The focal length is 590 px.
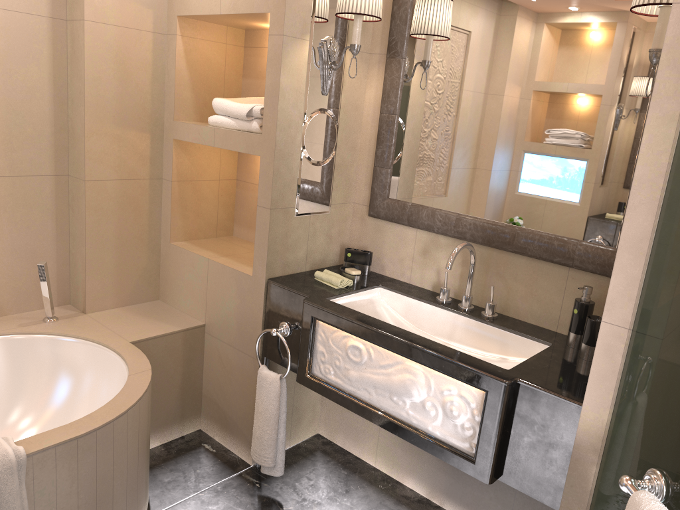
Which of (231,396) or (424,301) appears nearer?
(424,301)

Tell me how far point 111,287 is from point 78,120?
75 centimetres

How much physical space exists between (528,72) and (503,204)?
46 cm

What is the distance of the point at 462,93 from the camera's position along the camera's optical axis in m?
2.21

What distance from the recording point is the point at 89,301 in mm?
2636

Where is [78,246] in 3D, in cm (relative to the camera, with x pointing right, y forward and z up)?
(-116, 261, 4)

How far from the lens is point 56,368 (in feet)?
7.89

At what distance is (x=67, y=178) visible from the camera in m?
2.58

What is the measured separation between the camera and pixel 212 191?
2.90 m

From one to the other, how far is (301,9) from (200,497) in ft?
6.27

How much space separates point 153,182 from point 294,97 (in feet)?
2.92

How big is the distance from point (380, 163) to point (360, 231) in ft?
1.10

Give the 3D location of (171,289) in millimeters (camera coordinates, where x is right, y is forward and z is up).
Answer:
(-807, 2823, -167)

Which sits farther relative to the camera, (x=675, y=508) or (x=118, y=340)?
(x=675, y=508)

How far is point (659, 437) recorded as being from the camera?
2.64m

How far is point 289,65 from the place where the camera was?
2.18m

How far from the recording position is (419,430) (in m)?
1.88

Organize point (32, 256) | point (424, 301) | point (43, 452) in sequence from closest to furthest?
point (43, 452) → point (424, 301) → point (32, 256)

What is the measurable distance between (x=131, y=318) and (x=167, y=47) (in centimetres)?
122

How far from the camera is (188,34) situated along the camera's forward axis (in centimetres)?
260

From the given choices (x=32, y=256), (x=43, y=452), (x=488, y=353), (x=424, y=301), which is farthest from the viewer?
(x=32, y=256)

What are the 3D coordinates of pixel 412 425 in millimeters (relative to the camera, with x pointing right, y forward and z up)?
(234, 1916, -554)

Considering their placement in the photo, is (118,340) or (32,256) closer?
(118,340)
